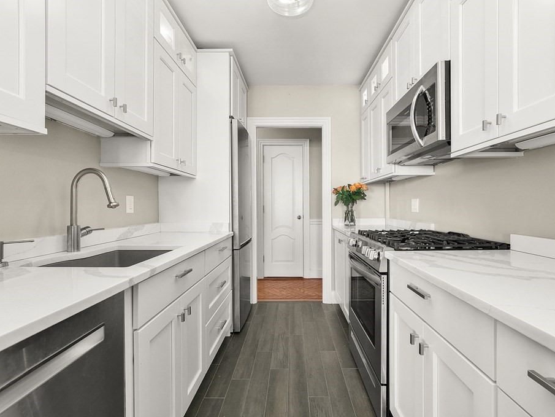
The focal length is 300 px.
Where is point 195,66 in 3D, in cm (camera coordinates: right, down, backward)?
(-71, -125, -264)

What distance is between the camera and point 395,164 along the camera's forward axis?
7.54 feet

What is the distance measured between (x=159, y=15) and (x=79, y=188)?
121 cm

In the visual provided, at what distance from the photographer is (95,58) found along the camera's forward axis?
1.31 metres

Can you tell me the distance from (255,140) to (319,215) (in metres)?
1.62

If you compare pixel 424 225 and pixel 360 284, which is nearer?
pixel 360 284

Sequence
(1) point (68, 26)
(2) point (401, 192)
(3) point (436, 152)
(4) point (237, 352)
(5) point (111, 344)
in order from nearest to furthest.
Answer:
(5) point (111, 344) < (1) point (68, 26) < (3) point (436, 152) < (4) point (237, 352) < (2) point (401, 192)

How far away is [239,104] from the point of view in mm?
2935

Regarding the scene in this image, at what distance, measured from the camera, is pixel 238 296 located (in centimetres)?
258

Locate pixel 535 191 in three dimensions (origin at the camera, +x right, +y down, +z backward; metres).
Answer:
(1.16, -0.08, -1.30)

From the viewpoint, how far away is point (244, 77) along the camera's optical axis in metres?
3.29

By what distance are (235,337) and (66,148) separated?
6.05 feet

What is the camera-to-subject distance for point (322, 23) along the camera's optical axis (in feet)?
7.57

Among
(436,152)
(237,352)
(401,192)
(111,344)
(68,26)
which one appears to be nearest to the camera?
(111,344)

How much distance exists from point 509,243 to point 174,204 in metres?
2.37

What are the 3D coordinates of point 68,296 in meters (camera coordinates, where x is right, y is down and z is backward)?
(-0.52, 0.22, -0.76)

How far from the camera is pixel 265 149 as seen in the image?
178 inches

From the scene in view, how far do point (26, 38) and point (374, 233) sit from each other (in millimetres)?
1930

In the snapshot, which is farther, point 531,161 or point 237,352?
point 237,352

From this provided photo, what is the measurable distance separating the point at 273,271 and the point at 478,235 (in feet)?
10.6

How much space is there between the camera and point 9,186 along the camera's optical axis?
125 cm

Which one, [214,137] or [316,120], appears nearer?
[214,137]

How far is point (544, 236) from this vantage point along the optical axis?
1246 millimetres
